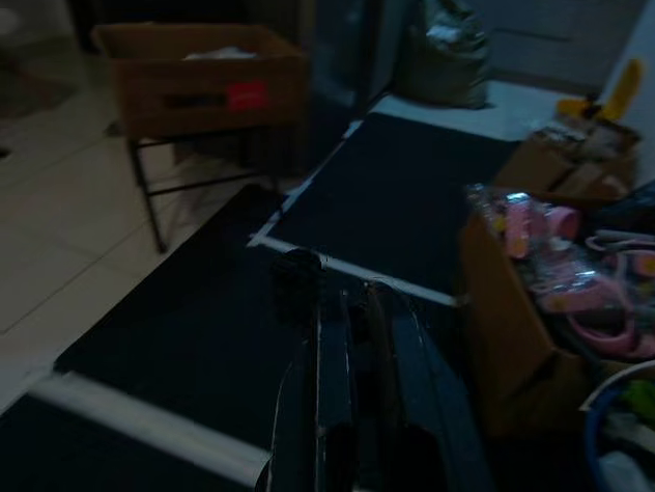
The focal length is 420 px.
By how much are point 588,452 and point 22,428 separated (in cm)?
100.2

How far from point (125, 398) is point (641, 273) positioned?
3.413 feet

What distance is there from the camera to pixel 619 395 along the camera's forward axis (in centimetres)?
63.8

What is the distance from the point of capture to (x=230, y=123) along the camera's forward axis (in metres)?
1.075

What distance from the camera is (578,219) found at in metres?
0.961

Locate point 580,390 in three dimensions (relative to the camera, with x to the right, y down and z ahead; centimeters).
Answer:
(41.6, 23.7, 70.0)

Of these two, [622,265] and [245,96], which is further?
[245,96]

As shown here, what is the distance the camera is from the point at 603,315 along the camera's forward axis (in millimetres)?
742

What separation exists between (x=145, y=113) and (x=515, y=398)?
0.980 metres

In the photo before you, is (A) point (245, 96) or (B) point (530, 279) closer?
(B) point (530, 279)

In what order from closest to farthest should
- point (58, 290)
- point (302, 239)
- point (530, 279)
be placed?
point (530, 279) → point (58, 290) → point (302, 239)

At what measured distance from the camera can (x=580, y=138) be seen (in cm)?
131.0

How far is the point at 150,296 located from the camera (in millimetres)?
1147

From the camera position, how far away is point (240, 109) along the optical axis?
3.489 ft

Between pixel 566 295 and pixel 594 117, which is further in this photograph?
pixel 594 117

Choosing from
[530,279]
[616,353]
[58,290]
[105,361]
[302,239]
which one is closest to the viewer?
[616,353]

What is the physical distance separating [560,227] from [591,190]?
36.4cm

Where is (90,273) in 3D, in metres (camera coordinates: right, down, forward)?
(-0.672, 0.078, 1.202)

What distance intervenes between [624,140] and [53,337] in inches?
67.27

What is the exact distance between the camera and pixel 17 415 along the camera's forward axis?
86.6cm

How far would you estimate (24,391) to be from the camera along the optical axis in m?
0.909

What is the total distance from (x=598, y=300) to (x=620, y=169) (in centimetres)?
79.6

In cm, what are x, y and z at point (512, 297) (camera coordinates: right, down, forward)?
(35.4, 9.8, 81.3)
